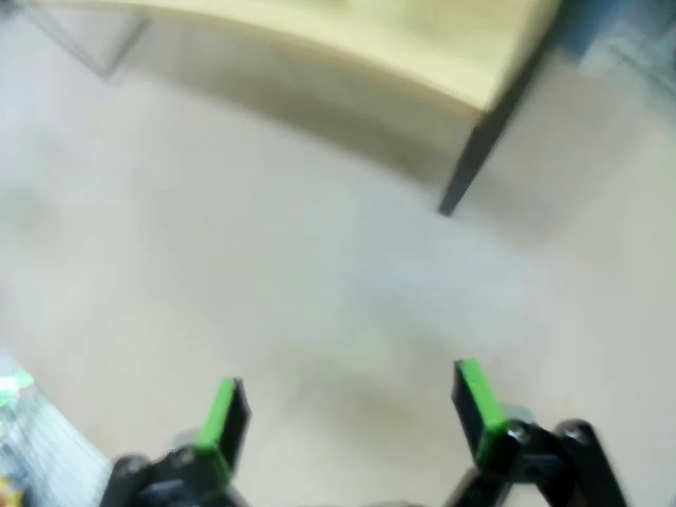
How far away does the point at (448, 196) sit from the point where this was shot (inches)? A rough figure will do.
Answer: I'd say 12 in.
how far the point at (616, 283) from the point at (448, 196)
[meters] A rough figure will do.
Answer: That's roughly 0.16 m.
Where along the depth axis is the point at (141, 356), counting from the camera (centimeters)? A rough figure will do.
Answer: About 39 cm.
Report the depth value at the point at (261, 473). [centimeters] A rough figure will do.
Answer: That's 34 cm.
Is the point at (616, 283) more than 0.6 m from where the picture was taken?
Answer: Nope.
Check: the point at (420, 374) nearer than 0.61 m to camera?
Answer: Yep.
